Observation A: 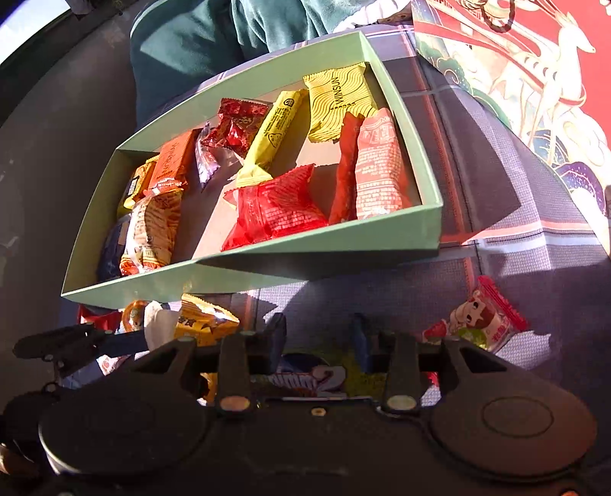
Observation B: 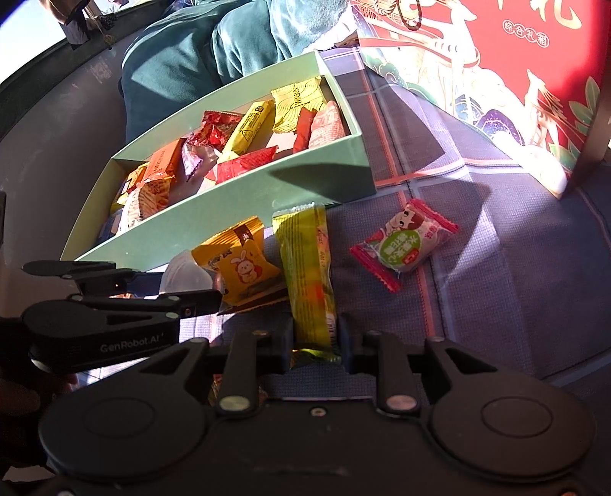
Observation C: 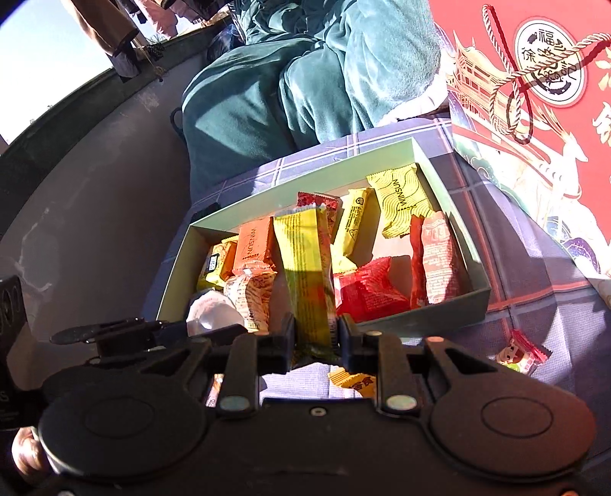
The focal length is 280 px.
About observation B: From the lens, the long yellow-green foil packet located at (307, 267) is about 13.7 centimeters away.
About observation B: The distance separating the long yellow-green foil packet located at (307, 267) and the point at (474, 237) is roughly 11.5 centimeters.
